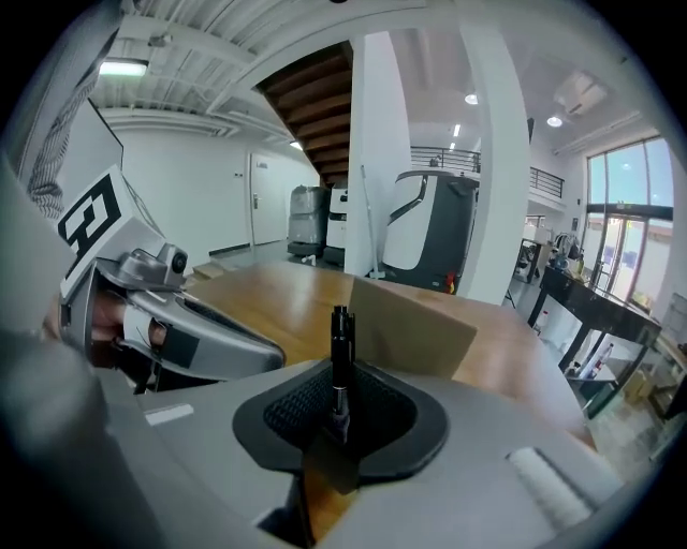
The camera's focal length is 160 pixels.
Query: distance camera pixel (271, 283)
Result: Roughly 0.460 m.
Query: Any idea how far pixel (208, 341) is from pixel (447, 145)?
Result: Roughly 6.860 m.
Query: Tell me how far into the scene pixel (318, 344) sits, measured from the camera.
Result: Roughly 0.254 m.
